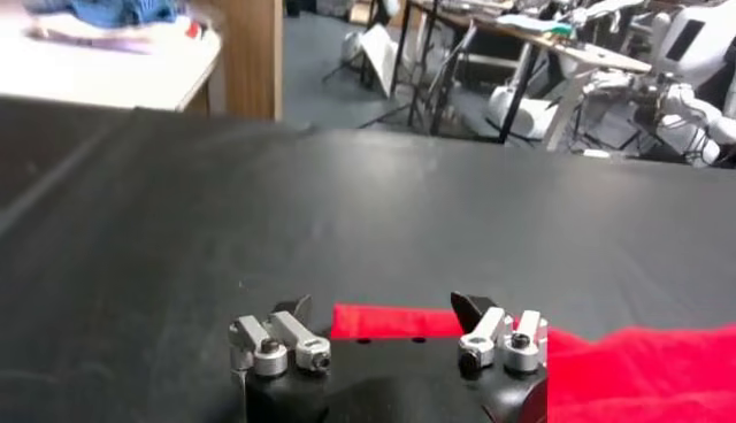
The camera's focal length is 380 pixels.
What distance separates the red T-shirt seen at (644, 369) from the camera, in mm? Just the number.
258
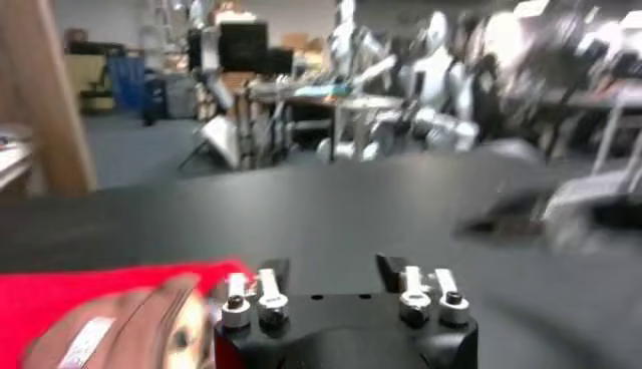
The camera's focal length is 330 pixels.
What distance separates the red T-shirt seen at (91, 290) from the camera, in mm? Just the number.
296
